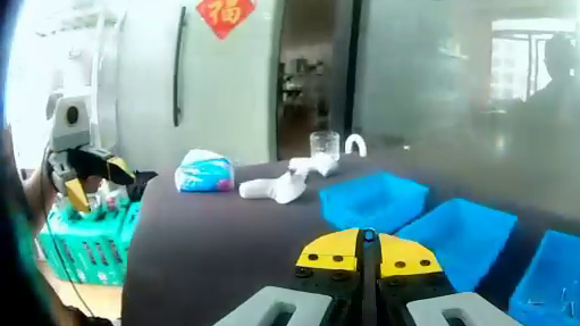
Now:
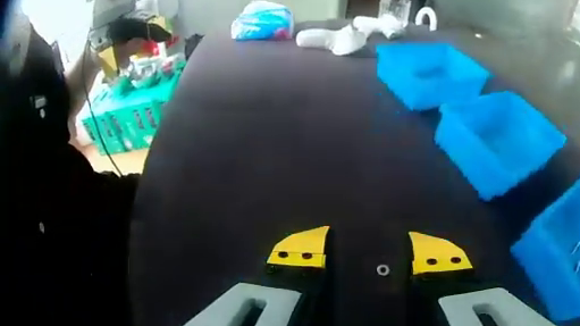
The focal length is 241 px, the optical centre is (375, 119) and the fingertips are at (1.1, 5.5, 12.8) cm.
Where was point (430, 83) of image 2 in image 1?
[377, 213]
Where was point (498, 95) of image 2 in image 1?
[443, 207]
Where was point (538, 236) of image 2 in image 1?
[523, 305]
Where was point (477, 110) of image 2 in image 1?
[427, 226]
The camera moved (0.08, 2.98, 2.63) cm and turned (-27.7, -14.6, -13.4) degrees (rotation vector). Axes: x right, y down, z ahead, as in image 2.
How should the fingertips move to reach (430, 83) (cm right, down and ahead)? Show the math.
In image 1: (377, 213)
Lens distortion: too large to triangulate
Depth by eye ≈ 31.3 cm
Right of the camera ≈ 7.4 cm
Down from the camera ≈ -4.8 cm
Offset = (right, down, depth) - fingertips = (7.4, -4.8, 31.3) - (1.1, 5.5, 12.8) = (6.3, -10.3, 18.5) cm
Is that point where the fingertips would close? no
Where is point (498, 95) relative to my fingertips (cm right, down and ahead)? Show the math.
In image 1: (443, 207)
Lens distortion: too large to triangulate
Depth by eye ≈ 31.6 cm
Right of the camera ≈ 17.9 cm
Down from the camera ≈ -3.4 cm
Offset = (right, down, depth) - fingertips = (17.9, -3.4, 31.6) - (1.1, 5.5, 12.8) = (16.8, -8.9, 18.8) cm
Is that point where the fingertips would close? no
